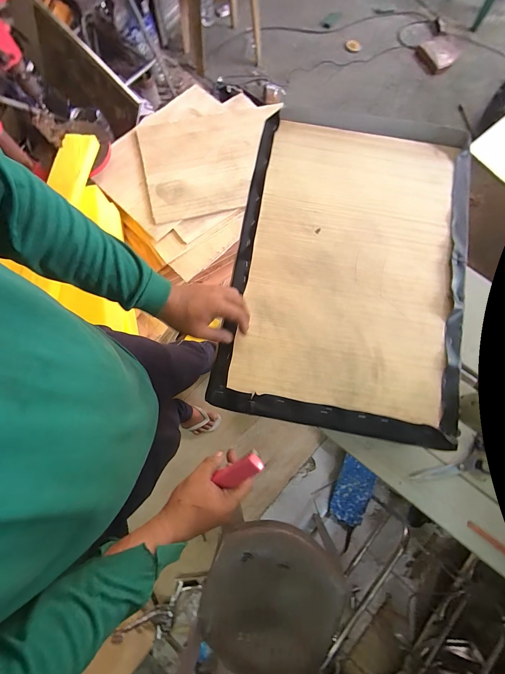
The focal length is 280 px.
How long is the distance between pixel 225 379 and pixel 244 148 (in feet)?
3.582

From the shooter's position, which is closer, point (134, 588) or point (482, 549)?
point (134, 588)

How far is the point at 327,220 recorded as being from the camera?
0.588 metres

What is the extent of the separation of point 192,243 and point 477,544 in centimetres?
118.1

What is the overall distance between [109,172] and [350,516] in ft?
5.931

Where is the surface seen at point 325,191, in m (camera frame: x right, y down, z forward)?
(0.155, -0.309, 0.603)

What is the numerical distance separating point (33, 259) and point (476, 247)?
248.8 cm

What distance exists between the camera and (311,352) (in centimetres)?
53.6

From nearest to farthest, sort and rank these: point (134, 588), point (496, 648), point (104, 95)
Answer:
point (134, 588) < point (496, 648) < point (104, 95)

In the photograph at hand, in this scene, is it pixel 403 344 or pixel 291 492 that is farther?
pixel 291 492

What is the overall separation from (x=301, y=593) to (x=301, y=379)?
728 mm

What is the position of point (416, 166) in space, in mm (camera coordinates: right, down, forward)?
(358, -371, 618)

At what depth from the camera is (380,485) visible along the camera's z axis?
1291mm

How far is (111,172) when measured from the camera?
1186 mm

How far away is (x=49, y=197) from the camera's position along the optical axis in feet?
1.130

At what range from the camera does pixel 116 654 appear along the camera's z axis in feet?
3.325

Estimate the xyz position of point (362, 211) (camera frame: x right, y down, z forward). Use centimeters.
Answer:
(23.1, -26.1, 59.2)

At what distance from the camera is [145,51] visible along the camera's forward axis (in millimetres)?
1622

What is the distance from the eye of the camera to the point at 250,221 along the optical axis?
1.903ft

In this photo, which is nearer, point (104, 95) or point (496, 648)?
point (496, 648)

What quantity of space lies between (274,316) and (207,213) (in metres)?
0.768

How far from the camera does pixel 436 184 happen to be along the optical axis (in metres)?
0.612

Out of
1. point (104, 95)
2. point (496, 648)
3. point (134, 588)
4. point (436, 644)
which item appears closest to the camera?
point (134, 588)
